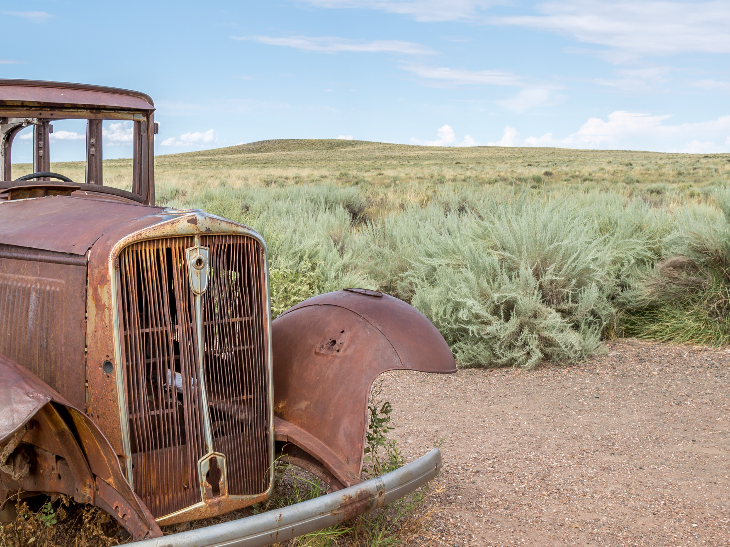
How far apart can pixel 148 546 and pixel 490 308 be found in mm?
5903

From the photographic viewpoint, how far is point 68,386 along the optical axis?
3782mm

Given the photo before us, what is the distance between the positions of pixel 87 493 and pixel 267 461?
2.76 feet

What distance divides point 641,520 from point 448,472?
1.16m

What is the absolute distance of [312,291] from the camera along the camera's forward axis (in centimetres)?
952

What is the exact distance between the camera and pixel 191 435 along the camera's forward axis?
12.7 ft

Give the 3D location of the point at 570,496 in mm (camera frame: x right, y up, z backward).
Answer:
(1156, -1245, -5278)

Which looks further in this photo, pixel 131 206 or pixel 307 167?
pixel 307 167

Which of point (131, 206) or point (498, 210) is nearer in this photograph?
point (131, 206)

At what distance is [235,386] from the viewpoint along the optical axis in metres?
4.03

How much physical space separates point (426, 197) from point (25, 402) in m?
18.2

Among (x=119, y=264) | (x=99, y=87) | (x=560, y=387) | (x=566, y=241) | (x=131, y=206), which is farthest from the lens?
(x=566, y=241)

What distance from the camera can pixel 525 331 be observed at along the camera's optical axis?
843cm

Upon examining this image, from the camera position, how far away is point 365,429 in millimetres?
4209

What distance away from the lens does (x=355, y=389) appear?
4.32 metres

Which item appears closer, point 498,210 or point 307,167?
point 498,210

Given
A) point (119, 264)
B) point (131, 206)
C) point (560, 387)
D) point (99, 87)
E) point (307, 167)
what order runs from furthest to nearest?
point (307, 167) > point (560, 387) > point (99, 87) > point (131, 206) > point (119, 264)

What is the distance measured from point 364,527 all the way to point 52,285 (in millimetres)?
1796

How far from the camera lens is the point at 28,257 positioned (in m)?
3.92

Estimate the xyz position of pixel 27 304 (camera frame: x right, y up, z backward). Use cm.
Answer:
(-146, -13, -394)

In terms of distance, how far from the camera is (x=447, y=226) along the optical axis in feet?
36.6

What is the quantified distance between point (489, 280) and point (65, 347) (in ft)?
18.8

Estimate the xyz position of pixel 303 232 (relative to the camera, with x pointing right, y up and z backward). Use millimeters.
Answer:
(-771, 522, -11243)
